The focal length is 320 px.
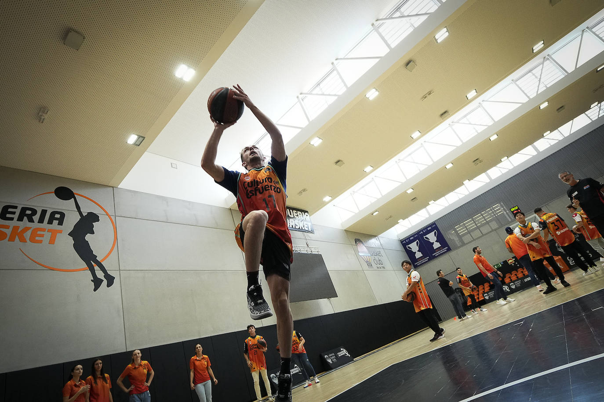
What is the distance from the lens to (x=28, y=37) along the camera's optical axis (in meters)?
4.32

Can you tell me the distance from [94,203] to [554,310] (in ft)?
27.4

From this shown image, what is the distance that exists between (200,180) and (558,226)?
9.13 m

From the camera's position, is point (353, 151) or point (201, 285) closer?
point (201, 285)

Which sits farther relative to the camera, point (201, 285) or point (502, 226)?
point (502, 226)

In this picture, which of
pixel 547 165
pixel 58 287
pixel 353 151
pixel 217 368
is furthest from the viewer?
pixel 547 165

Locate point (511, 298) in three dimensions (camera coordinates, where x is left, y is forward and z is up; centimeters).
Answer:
(-679, 1027, -318)

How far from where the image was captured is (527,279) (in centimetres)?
1430

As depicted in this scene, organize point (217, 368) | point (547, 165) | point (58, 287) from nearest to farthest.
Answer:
point (58, 287) < point (217, 368) < point (547, 165)

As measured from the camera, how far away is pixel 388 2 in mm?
7934

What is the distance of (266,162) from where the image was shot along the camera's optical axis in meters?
2.70

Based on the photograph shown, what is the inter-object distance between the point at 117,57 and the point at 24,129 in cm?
239

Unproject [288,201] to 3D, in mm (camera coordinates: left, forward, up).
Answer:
(534, 12195, -25)

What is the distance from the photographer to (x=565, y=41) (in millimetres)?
11375

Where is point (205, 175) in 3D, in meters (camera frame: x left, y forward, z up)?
(3.08, 10.09, 0.81)

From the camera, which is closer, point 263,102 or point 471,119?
point 263,102

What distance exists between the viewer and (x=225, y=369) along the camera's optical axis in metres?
7.18

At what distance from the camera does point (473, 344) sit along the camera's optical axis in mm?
3217

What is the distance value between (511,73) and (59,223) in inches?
476

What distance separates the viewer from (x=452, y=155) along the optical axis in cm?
1286

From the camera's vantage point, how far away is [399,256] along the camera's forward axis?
64.4ft

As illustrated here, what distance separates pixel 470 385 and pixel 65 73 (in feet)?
21.0

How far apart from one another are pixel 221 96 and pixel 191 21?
127 inches
